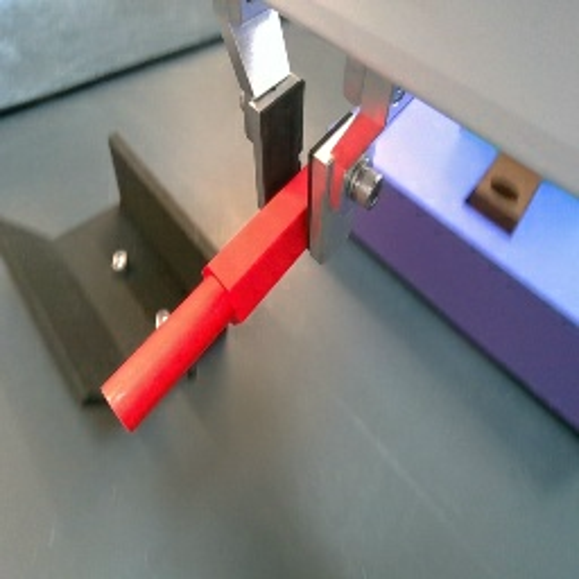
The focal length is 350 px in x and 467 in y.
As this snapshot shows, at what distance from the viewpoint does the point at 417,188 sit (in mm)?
236

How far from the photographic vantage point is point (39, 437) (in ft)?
0.593

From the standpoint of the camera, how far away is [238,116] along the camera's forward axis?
358mm

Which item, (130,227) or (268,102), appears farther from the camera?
(130,227)

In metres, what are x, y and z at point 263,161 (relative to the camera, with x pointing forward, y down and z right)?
(0.145, -0.039, -0.008)

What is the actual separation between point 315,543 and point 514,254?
17.1cm

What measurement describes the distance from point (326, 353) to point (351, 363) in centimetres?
1.6

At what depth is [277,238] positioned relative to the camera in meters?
0.136

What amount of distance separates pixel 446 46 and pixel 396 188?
0.182m

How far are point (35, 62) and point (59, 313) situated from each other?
24.4cm

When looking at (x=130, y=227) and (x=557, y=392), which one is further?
(x=130, y=227)

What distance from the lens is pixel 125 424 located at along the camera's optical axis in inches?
4.87

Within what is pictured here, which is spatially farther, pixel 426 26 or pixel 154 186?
pixel 154 186

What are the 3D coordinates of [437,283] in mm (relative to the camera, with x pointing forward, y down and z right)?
(244, -3, 107)

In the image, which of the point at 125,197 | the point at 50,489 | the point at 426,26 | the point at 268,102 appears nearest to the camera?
the point at 426,26

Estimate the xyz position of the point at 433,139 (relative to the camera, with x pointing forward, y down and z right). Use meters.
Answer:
(0.271, -0.087, 0.116)

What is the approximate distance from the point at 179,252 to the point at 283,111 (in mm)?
105

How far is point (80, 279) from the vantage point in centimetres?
22.5

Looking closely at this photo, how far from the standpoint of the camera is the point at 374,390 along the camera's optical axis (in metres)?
0.217

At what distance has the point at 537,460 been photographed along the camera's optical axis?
0.206 m

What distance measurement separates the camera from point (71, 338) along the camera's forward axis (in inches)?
7.00

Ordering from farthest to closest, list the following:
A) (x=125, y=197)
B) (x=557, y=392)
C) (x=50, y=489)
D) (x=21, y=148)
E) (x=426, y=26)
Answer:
(x=21, y=148) > (x=125, y=197) > (x=557, y=392) > (x=50, y=489) > (x=426, y=26)

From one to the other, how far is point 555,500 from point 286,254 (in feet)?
0.614
